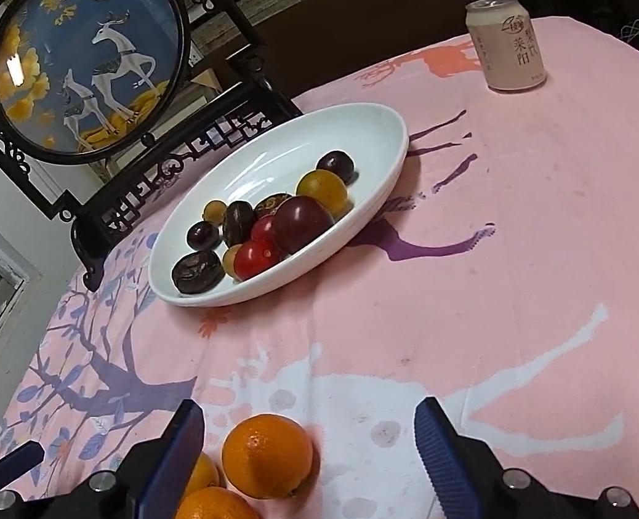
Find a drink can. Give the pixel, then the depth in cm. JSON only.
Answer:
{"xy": [505, 45], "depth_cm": 27.6}

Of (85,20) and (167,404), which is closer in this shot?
(167,404)

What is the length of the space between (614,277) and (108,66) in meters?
0.566

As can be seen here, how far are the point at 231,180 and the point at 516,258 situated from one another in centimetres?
32.0

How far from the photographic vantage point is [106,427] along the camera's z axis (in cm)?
25.1

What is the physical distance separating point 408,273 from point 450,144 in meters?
0.135

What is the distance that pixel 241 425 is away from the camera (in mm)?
153

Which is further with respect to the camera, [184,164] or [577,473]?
[184,164]

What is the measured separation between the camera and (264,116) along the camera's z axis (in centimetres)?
50.8

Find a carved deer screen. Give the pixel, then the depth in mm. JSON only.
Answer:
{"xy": [87, 60], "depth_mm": 389}

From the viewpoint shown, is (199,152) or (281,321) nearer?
(281,321)

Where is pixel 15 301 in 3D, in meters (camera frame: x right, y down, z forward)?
(-1.133, 0.114, 1.072)

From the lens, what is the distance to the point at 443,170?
10.48 inches

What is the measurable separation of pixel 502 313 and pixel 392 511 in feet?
0.342

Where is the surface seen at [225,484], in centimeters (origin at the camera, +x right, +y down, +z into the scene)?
(-5.0, 11.7, 17.0)

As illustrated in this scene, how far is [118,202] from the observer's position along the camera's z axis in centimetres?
51.6

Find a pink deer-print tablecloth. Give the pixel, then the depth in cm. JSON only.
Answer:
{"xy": [594, 251], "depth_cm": 15.9}

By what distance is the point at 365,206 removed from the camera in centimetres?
22.5

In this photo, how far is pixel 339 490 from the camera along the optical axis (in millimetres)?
143

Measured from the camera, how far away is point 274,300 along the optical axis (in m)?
0.256
